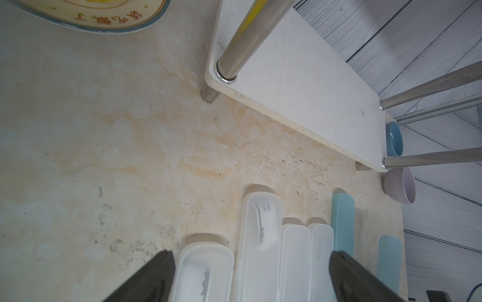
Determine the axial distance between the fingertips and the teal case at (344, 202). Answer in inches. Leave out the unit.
10.0
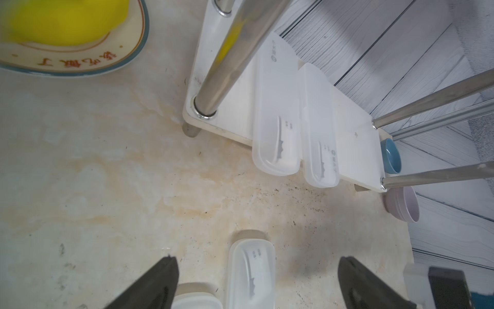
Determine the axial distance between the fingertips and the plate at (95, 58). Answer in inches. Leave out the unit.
6.4
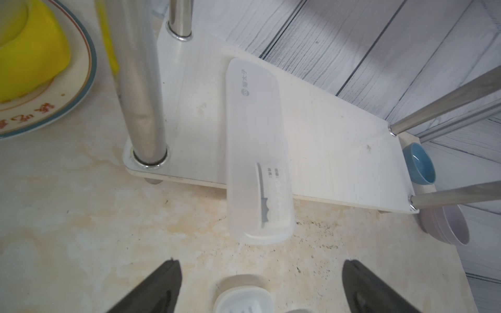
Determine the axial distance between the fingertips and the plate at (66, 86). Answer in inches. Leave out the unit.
5.6
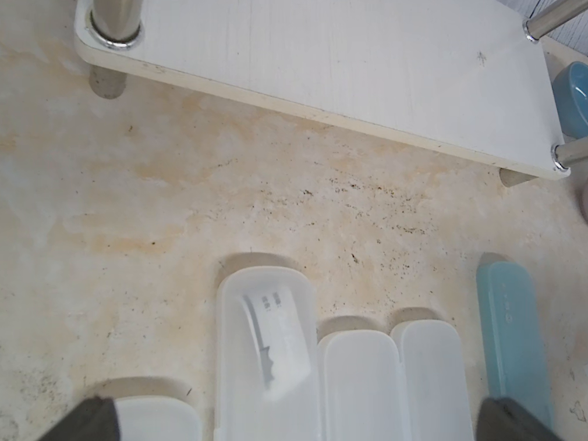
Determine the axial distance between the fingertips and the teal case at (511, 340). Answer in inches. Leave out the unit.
9.4
